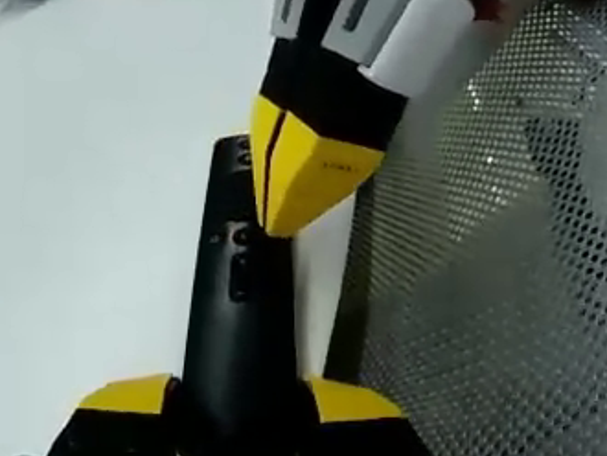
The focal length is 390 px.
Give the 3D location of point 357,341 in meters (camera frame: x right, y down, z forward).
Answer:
(0.022, 0.044, 0.147)

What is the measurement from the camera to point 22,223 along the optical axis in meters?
0.156

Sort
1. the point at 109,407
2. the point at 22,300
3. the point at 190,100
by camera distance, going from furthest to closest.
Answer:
the point at 190,100 → the point at 22,300 → the point at 109,407

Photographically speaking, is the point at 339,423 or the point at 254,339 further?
the point at 254,339

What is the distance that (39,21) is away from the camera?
0.318 m

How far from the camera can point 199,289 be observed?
0.137 m

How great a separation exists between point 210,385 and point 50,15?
1.470 ft

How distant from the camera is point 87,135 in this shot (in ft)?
0.663

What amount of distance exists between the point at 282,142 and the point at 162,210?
0.272 ft

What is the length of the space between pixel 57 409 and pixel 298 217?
0.369 feet

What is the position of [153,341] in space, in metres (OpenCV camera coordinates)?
(-0.055, 0.044, 0.135)

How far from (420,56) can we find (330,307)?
0.334ft

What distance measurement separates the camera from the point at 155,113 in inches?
8.67

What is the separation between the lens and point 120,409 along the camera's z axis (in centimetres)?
8.3

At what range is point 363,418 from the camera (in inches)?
3.52

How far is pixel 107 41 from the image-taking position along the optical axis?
0.283 metres

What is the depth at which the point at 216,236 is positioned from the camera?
0.494 feet

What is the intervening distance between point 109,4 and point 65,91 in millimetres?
198

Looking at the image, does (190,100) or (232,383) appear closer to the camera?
(232,383)

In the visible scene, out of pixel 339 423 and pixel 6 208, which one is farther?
pixel 6 208

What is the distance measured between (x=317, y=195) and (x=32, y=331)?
124 mm

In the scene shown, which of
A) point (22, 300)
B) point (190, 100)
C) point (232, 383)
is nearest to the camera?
point (232, 383)

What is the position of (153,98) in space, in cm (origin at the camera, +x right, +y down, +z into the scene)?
(-9.7, -8.4, 23.1)
